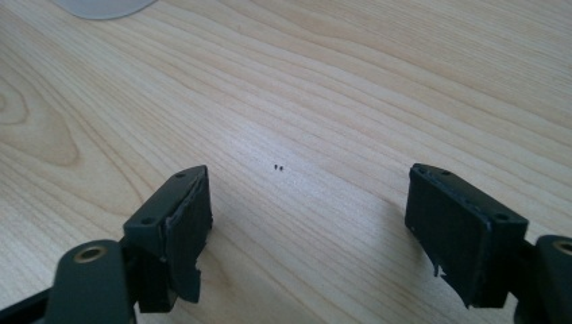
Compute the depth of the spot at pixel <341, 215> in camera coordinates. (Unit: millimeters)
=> 107 millimeters.
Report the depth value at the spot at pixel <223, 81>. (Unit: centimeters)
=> 13.9 centimeters.
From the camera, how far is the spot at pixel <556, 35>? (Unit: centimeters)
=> 15.5 centimeters.
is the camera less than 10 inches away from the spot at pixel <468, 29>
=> Yes.
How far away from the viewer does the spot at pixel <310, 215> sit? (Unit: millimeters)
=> 107 millimeters.
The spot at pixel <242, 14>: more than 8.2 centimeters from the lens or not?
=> Yes.
